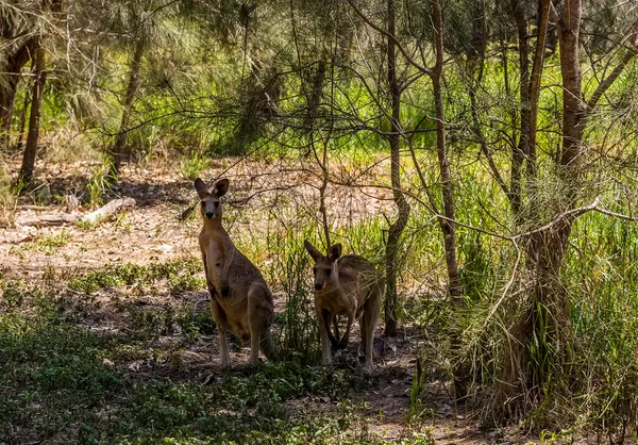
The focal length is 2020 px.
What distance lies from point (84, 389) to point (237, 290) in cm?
247

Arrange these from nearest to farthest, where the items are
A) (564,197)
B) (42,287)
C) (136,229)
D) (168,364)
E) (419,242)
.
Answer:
1. (564,197)
2. (419,242)
3. (168,364)
4. (42,287)
5. (136,229)

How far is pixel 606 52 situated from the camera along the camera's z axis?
1568cm

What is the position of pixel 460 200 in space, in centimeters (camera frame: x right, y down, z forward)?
(107, -16, 1518)

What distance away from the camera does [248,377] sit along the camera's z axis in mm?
15367

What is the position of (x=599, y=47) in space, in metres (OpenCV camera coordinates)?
(2.38, -1.48, 17.12)

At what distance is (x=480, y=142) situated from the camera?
13.5 meters

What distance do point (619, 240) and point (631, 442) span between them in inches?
155

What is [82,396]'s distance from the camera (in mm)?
13984

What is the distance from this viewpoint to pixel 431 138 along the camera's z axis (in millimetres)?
30891

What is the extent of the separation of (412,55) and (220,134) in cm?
168

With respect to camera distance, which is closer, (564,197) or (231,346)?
(564,197)

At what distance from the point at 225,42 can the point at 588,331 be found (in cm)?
1022

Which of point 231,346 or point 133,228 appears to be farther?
point 133,228

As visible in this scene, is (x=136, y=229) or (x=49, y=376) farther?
(x=136, y=229)

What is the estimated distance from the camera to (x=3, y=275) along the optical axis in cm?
2186

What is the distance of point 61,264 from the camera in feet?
76.8

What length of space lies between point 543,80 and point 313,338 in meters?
4.21

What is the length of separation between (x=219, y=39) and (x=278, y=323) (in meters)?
4.60

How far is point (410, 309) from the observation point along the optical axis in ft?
60.4

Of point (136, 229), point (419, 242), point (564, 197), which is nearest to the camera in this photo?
point (564, 197)

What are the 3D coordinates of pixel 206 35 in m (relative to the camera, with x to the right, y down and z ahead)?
(-1.29, -2.15, 23.25)

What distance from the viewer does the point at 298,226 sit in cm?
1694
